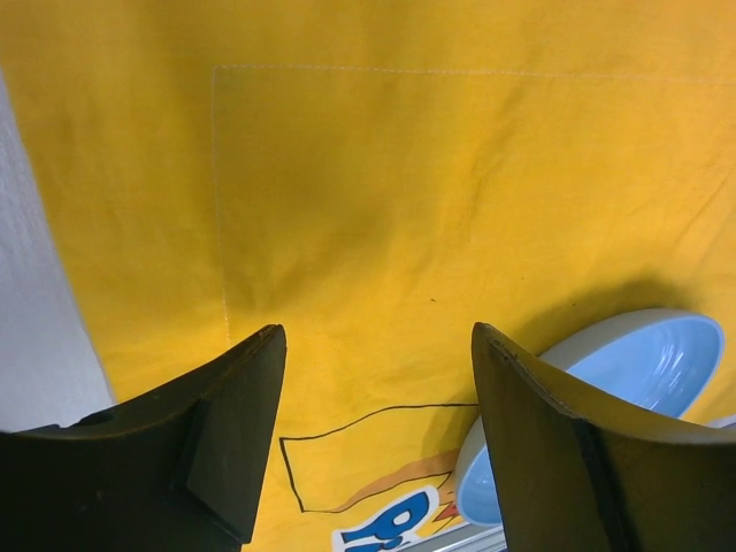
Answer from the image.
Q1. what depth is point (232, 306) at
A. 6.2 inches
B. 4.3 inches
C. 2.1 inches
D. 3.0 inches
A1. A

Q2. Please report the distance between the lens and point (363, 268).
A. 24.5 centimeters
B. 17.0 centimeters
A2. B

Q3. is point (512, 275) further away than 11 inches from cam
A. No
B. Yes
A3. A

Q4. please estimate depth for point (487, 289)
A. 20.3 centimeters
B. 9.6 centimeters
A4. A

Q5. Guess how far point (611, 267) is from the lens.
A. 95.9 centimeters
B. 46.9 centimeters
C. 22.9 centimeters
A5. C

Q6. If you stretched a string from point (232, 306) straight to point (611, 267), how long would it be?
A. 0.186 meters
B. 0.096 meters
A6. A

